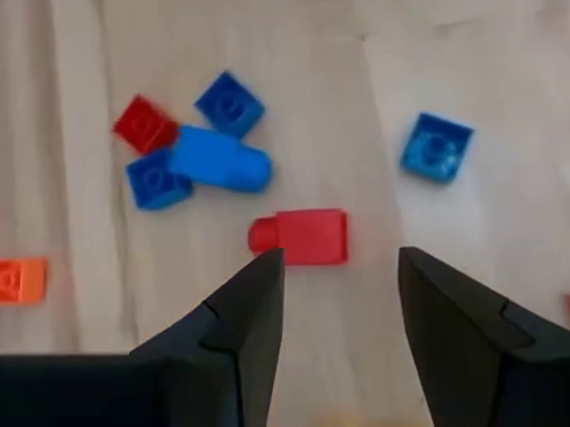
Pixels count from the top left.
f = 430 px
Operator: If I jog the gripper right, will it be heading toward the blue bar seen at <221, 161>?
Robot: no
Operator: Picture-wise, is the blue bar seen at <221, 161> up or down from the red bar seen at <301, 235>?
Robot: up
